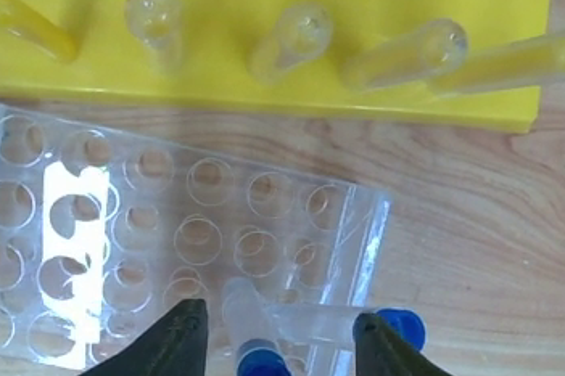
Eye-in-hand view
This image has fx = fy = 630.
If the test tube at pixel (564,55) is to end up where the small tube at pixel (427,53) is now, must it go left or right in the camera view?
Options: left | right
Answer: left
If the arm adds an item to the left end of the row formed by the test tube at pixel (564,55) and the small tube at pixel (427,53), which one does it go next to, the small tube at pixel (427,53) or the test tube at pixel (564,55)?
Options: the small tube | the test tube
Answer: the small tube
